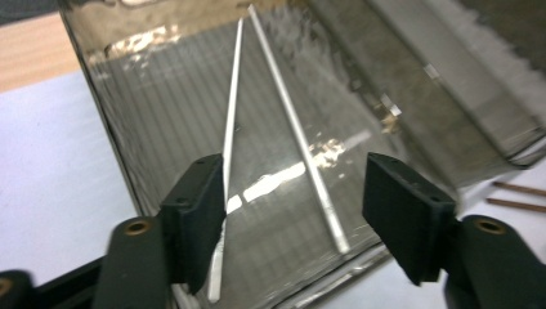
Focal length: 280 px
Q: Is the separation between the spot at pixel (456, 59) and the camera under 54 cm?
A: yes
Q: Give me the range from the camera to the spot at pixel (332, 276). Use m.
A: 0.203 m
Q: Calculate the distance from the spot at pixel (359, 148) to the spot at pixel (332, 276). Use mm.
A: 105 mm
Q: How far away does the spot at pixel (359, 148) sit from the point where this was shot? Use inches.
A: 9.4 in
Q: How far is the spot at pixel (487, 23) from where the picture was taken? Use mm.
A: 278 mm
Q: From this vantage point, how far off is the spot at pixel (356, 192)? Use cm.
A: 22.5 cm
